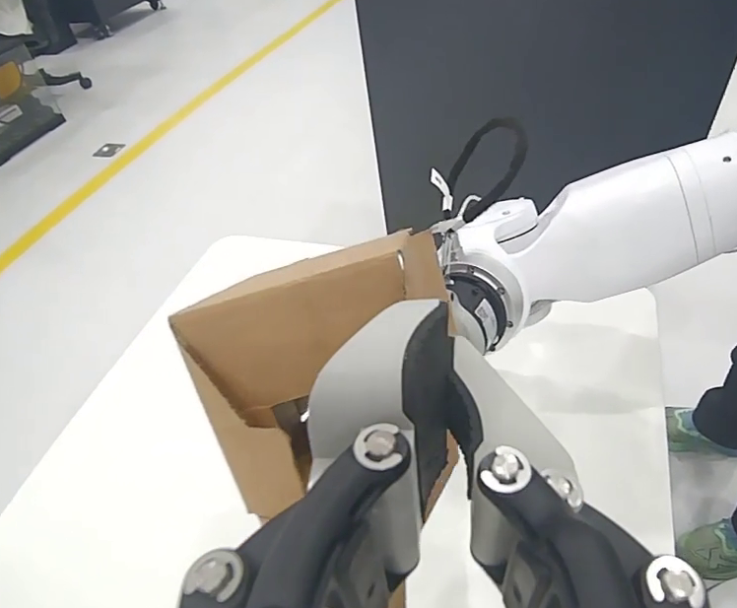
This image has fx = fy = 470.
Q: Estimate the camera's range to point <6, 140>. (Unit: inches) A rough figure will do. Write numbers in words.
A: Ninety-nine inches.
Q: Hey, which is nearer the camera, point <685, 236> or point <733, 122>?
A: Point <685, 236>.
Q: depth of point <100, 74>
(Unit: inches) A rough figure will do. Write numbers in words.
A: One hundred twenty-seven inches.
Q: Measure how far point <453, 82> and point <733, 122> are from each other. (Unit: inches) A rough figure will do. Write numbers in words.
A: Seventy-eight inches.
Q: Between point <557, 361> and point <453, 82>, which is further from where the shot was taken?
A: Point <453, 82>.
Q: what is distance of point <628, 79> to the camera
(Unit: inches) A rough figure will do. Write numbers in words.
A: Thirty-three inches.
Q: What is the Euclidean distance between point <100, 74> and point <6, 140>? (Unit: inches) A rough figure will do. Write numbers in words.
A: Thirty-eight inches.
